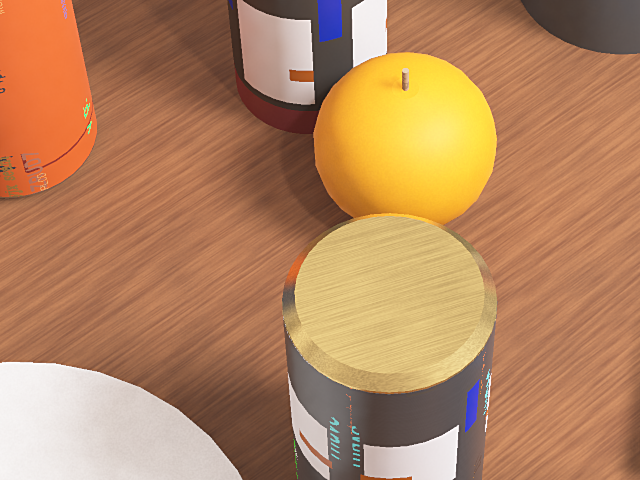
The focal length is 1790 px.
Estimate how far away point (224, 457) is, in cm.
63.5
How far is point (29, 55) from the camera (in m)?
0.66
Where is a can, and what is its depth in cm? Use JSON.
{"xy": [389, 352], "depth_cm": 53.3}
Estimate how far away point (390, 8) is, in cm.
77.9
